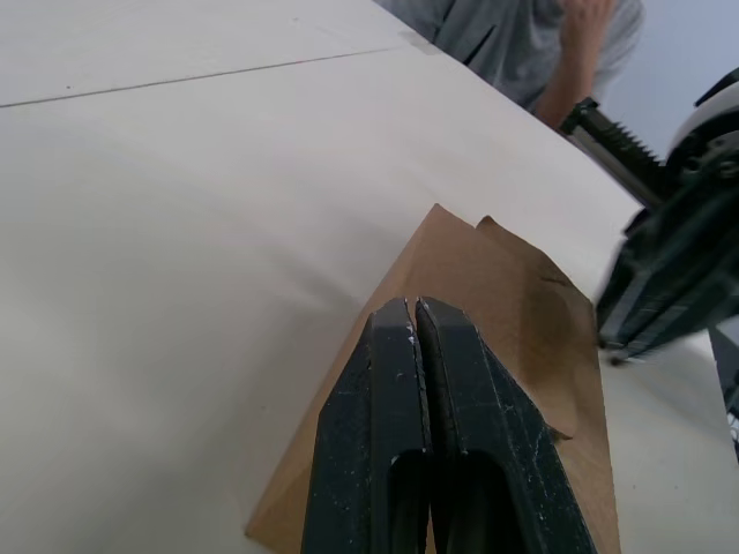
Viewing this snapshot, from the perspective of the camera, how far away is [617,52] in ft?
2.741

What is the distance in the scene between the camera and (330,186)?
0.826 feet

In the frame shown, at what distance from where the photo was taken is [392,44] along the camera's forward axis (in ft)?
1.639

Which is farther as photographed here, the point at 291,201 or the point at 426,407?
the point at 291,201

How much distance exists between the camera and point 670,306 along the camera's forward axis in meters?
0.113

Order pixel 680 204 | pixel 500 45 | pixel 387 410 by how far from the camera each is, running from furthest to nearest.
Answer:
pixel 500 45, pixel 680 204, pixel 387 410

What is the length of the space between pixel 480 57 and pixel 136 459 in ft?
2.912

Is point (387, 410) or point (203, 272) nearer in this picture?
point (387, 410)

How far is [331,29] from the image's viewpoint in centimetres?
43.8

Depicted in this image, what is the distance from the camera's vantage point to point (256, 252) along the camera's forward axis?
19.3cm

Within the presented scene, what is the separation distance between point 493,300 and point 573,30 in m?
0.779

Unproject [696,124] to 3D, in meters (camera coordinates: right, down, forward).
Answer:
(0.108, -0.049, 0.148)

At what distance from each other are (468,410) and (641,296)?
84mm

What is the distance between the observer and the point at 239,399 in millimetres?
141

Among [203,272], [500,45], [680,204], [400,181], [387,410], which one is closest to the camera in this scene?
[387,410]

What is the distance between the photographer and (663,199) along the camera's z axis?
0.148 metres

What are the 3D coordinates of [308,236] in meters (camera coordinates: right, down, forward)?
(-0.028, -0.018, 0.215)

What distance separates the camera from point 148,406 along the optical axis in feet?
0.421

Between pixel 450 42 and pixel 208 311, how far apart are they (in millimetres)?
824

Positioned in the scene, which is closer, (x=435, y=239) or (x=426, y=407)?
(x=426, y=407)

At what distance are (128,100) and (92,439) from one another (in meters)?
0.173

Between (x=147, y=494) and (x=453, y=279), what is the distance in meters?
0.097

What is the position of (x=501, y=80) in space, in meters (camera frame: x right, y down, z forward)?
(0.253, -0.366, 0.856)
